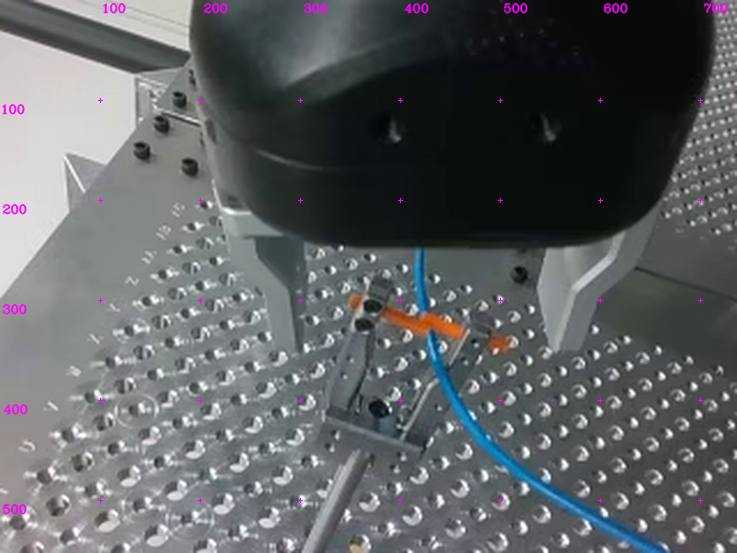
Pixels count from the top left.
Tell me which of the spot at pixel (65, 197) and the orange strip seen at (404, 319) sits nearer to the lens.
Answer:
The orange strip seen at (404, 319).
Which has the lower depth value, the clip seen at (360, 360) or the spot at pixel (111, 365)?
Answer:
The clip seen at (360, 360).
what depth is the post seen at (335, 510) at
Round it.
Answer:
Roughly 23 cm.
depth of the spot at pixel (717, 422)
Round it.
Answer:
Roughly 39 cm.
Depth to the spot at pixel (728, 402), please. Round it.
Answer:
Roughly 40 cm.
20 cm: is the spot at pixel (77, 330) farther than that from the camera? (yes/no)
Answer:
Yes.
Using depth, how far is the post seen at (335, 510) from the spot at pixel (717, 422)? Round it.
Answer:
Roughly 26 cm.
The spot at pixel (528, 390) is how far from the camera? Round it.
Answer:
Roughly 37 cm.
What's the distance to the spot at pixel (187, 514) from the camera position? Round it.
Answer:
Roughly 29 cm.
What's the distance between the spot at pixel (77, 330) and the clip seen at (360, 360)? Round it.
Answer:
Roughly 21 cm.
